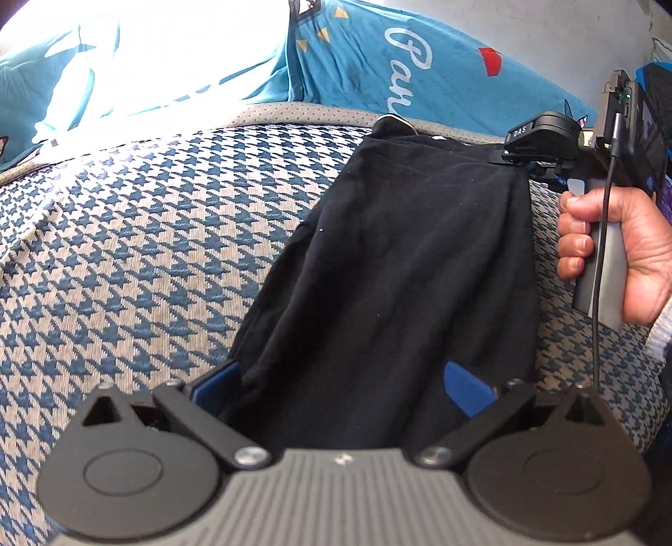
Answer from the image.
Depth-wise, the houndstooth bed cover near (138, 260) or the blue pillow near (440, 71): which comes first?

The houndstooth bed cover

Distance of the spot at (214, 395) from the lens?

10.3 centimetres

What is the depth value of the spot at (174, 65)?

25.8 centimetres

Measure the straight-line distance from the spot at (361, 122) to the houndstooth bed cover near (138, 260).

31.0 centimetres

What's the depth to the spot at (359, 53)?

32.4 centimetres

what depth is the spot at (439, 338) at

17.4 centimetres

